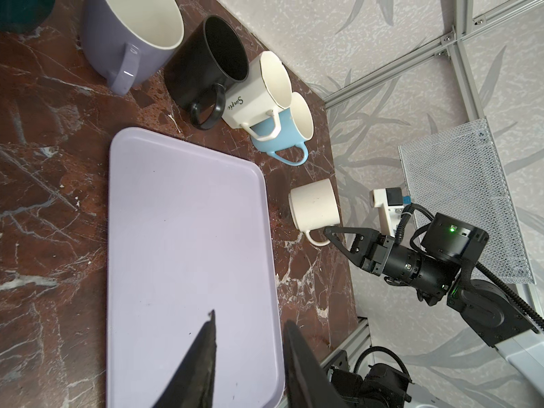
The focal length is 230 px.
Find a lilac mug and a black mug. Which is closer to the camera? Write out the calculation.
Lilac mug: at (141, 40), depth ≈ 21.7 cm
Black mug: at (209, 63), depth ≈ 27.9 cm
Comparison: 21.7 < 27.9
Closer to the camera: lilac mug
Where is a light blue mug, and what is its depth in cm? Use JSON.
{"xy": [282, 143], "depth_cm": 42.7}
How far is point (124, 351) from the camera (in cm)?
23.3
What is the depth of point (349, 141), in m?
0.839
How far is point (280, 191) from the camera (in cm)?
51.0
